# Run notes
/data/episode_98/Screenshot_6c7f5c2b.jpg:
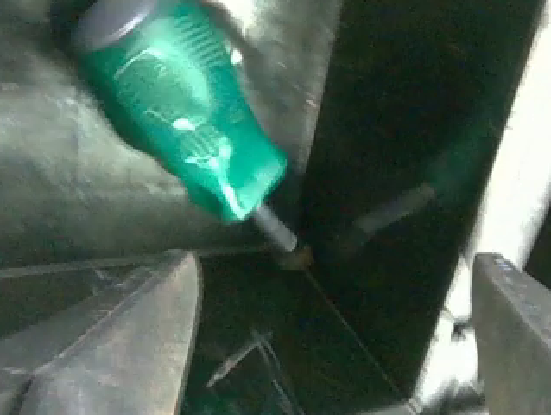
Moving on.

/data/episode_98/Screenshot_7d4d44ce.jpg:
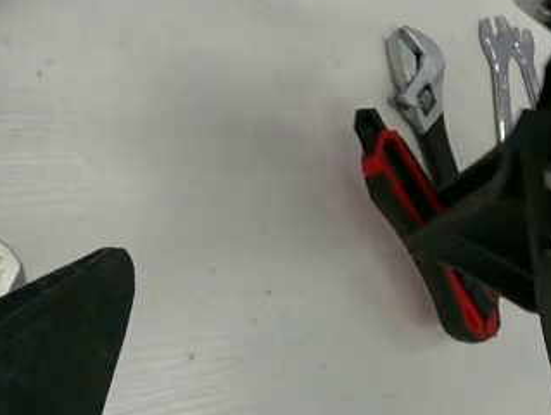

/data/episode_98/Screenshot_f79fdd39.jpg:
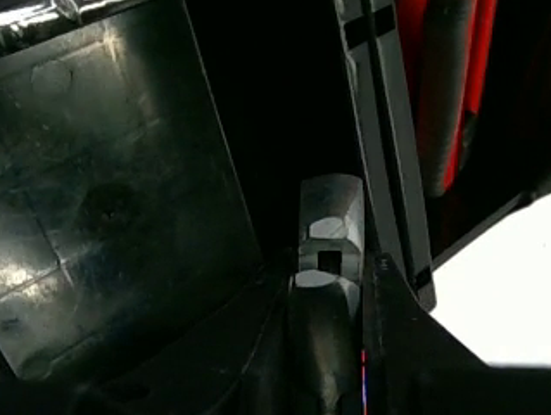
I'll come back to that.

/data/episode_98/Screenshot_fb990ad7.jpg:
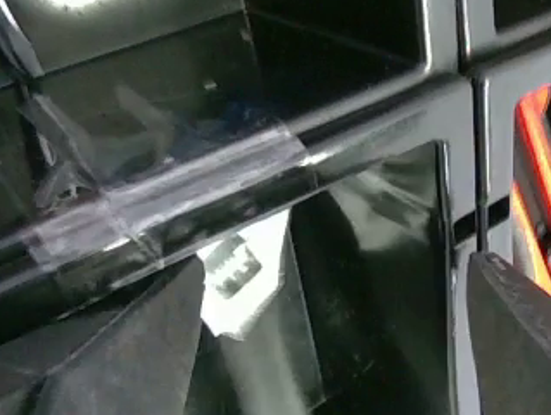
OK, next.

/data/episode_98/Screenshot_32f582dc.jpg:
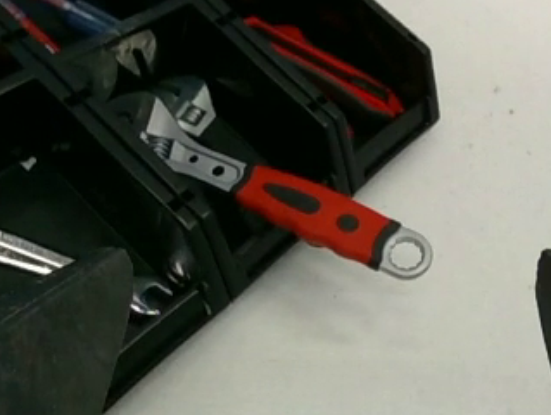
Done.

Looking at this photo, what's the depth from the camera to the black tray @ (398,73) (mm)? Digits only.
530

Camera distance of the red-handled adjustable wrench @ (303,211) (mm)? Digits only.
409

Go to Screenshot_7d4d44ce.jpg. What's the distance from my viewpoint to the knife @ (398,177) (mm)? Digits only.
337

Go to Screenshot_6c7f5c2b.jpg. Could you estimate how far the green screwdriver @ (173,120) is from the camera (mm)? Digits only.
165

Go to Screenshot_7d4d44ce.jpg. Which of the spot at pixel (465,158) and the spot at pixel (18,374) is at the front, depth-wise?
spot at pixel (18,374)

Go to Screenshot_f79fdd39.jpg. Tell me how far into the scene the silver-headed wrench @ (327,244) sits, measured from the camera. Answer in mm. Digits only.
128

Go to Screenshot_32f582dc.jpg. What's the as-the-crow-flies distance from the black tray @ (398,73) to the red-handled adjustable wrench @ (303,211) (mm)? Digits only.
182

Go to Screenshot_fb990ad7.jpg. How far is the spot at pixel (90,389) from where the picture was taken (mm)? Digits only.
93

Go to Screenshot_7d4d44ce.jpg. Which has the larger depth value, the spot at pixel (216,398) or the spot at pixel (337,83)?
spot at pixel (337,83)

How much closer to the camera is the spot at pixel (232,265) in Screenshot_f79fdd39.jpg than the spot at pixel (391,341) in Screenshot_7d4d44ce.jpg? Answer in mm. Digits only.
117

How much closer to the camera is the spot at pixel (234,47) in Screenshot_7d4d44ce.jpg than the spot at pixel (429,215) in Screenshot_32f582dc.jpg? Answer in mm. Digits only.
183

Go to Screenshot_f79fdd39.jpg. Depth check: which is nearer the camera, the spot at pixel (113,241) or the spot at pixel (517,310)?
spot at pixel (113,241)

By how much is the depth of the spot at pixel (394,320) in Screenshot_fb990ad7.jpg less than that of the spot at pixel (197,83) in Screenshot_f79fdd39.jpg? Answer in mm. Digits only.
51

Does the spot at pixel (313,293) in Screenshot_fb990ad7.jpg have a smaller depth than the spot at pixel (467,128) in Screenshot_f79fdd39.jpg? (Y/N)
Y.

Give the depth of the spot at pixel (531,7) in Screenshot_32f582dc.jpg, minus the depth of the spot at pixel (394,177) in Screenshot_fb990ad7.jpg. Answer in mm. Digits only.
542

